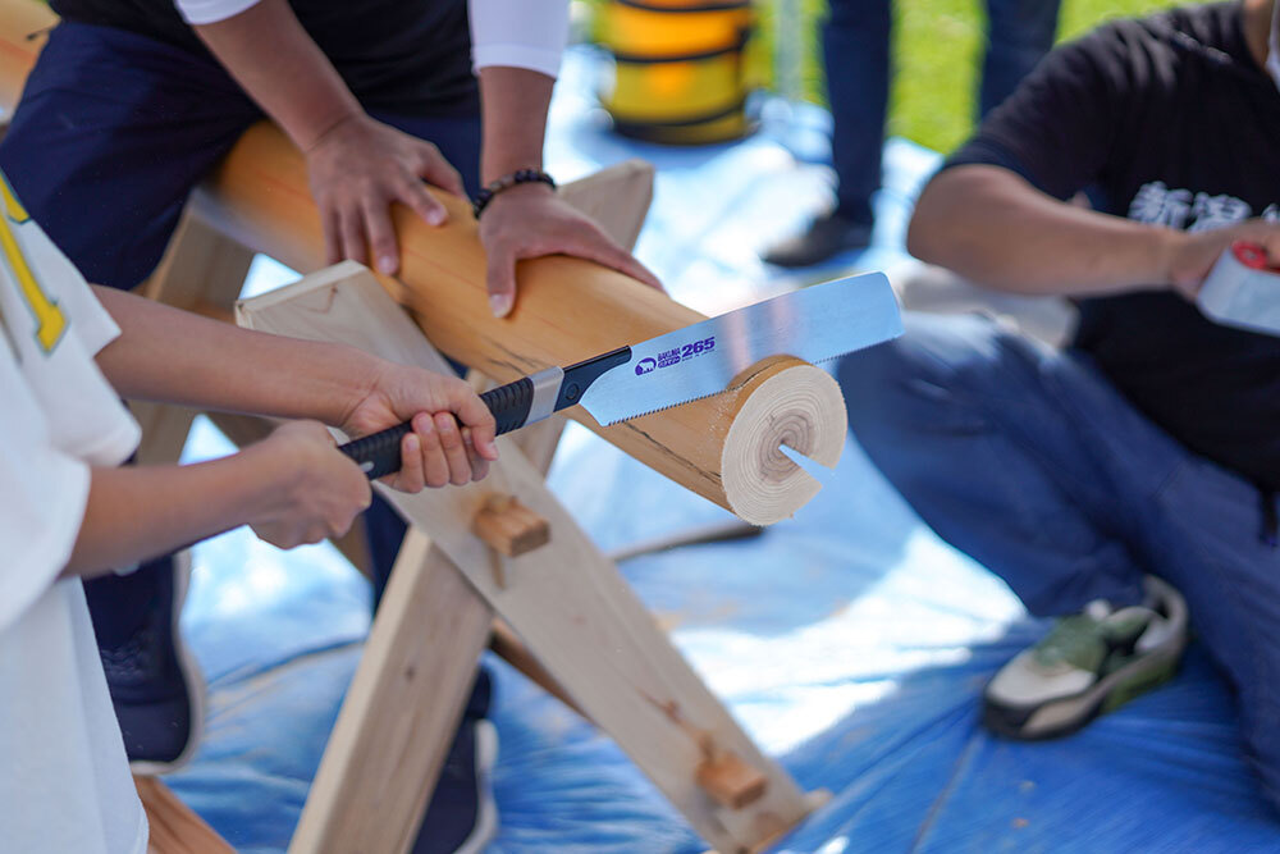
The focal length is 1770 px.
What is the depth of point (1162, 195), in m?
1.93
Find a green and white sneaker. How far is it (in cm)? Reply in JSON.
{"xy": [1087, 667], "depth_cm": 201.4}
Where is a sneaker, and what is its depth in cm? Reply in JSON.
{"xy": [150, 662], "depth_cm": 183.3}
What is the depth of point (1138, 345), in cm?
199.6
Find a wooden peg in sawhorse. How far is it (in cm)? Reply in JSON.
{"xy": [508, 530], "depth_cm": 159.5}
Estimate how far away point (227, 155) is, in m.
1.79
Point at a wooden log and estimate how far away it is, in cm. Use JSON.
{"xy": [558, 334], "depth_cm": 148.6}
